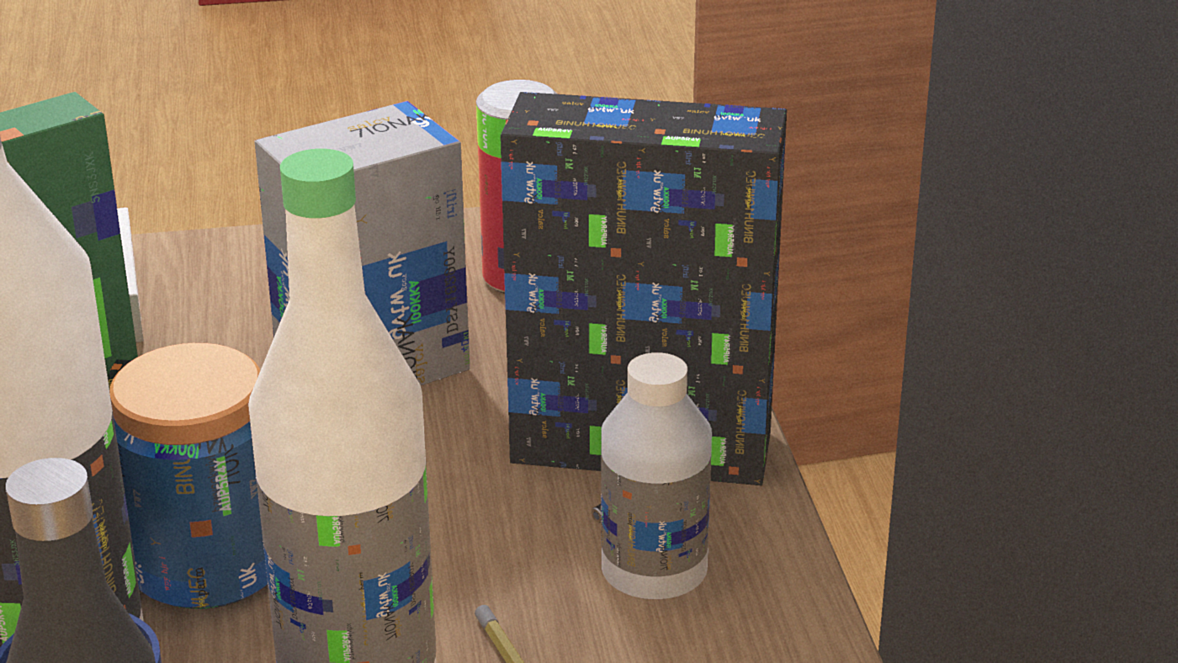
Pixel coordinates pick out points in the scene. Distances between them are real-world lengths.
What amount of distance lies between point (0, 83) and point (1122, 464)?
3.020 m

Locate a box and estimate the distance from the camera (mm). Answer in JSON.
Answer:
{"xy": [639, 267], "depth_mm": 1108}

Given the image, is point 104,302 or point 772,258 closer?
point 772,258

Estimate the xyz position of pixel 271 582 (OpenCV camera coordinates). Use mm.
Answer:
(-145, 114, 940)

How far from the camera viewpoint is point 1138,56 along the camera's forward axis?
1113mm

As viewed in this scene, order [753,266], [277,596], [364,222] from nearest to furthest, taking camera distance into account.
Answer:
[277,596] < [753,266] < [364,222]

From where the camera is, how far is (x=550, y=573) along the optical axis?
1.102 metres

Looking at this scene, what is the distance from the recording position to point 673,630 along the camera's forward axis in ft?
3.483

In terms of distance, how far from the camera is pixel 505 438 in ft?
3.973

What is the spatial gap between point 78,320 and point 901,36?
1702 mm

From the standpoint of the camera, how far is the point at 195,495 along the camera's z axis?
1034mm

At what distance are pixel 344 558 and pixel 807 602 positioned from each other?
11.20 inches

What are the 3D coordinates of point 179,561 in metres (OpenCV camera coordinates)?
(-0.209, 0.118, 1.055)

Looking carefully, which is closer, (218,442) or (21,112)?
(218,442)

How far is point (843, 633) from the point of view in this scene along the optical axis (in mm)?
1059

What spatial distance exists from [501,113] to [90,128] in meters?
0.253

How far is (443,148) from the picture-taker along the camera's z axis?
118.9cm

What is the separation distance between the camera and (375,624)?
931 mm
